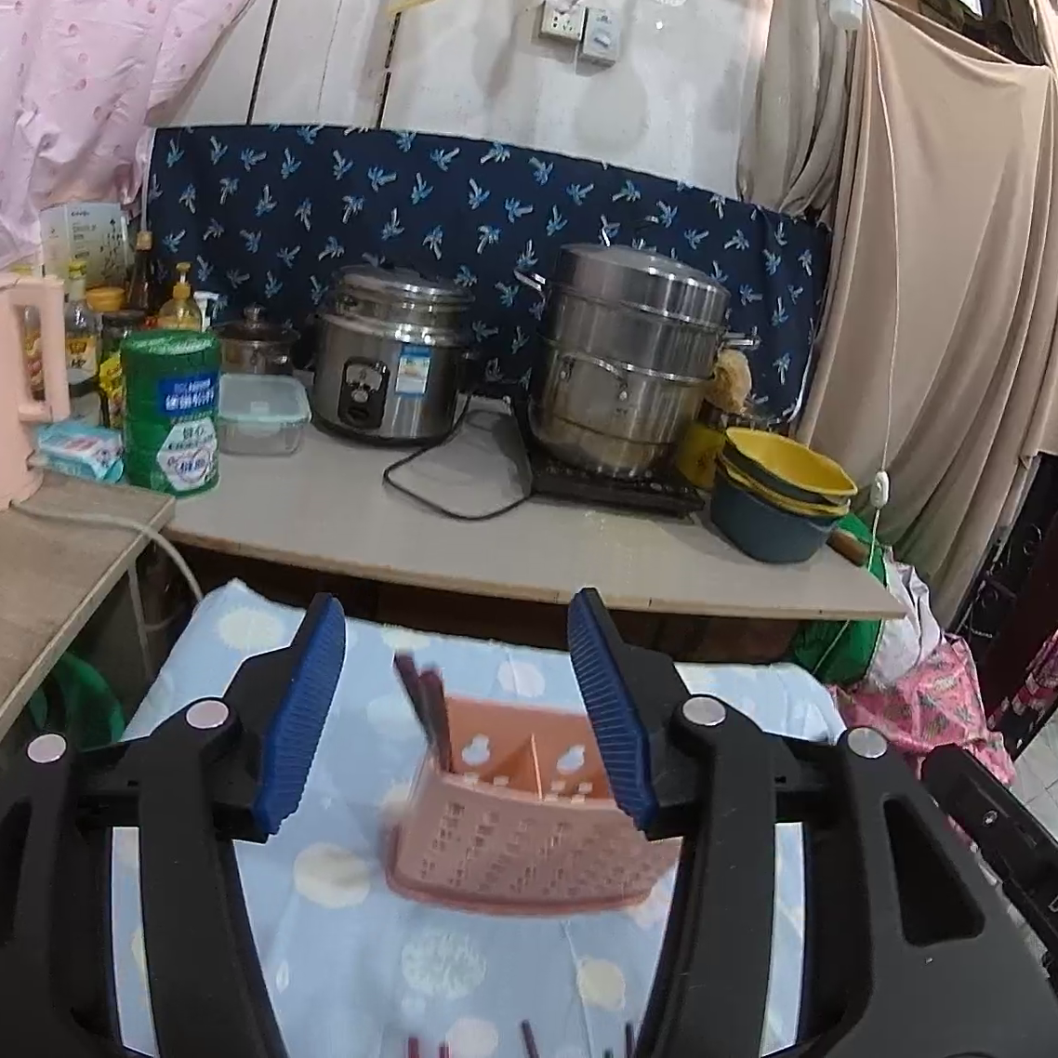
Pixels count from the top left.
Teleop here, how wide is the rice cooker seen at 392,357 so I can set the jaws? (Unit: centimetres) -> 23.3 cm.
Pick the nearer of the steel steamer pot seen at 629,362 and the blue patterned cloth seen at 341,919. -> The blue patterned cloth.
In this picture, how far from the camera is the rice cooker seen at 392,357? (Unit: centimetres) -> 82.5 cm.
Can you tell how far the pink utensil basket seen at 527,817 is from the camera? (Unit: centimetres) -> 23.9 cm.
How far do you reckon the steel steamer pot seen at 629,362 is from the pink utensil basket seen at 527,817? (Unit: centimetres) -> 62.6 cm.
